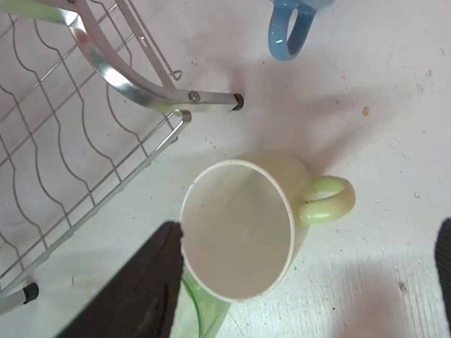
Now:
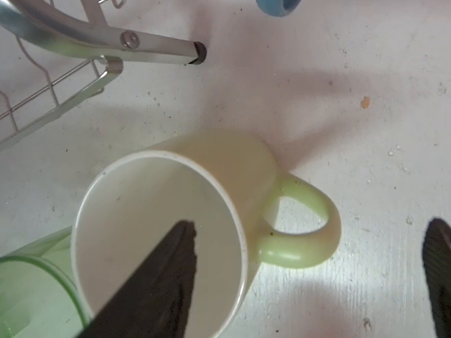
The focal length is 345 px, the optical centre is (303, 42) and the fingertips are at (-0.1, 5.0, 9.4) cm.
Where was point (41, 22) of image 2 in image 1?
[147, 92]
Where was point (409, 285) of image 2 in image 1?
[427, 247]
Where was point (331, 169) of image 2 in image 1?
[351, 167]
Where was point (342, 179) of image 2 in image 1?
[360, 173]
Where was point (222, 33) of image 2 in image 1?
[253, 82]
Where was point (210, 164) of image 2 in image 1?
[263, 164]
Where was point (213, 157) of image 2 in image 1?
[261, 161]
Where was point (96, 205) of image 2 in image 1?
[191, 208]
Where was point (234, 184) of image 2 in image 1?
[280, 179]
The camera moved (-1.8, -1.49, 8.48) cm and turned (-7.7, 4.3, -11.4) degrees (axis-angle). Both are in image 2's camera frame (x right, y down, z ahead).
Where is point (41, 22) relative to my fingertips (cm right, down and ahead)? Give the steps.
In image 1: (147, 92)
Lens distortion: small
Corrected for the turn = (147, 92) rotated by (7.7, -4.3, 11.4) degrees = (113, 11)
Parallax in x = 113 - 41 = 72 px
Pixels from centre = 113 - 303 = -190 px
Depth = (focal length · move right - pixels from centre · move ahead) / parallax = (345 · (-1.8) - (-190) · 8.48) / 72 = (-621 - (-1611.2)) / 72 = 990.2 / 72 = 13.8 cm
Right of the camera = (x - centre x) · depth / focal length = (41 - 303) · 13.8 / 345 = -10.5 cm
Down from the camera = (y - centre y) · depth / focal length = (22 - 42) · 13.8 / 345 = -0.8 cm
From the fingertips = (right, down, depth) - fingertips = (-10.5, -0.8, 13.8) - (-0.1, 5.0, 9.4) = (-10.4, -5.8, 4.4) cm
Would the fingertips close on that exact spot? no
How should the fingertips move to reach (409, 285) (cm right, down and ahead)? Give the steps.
In image 1: (427, 247)
Lens distortion: small
Corrected for the turn = (427, 247) rotated by (7.7, -4.3, 11.4) degrees = (357, 201)
Parallax in y = 201 - 285 = -84 px
Pixels from centre = 201 - 42 = 159 px
Depth = (focal length · move down - pixels from centre · move ahead) / parallax = (345 · (-1.49) - 159 · 8.48) / (-84) = (-514.05 - 1348.32) / (-84) = -1862.37 / (-84) = 22.2 cm
Right of the camera ≈ 6.8 cm
Down from the camera ≈ 14.7 cm
From the fingertips = (right, down, depth) - fingertips = (6.8, 14.7, 22.2) - (-0.1, 5.0, 9.4) = (6.9, 9.7, 12.8) cm
Would the fingertips close on that exact spot? no
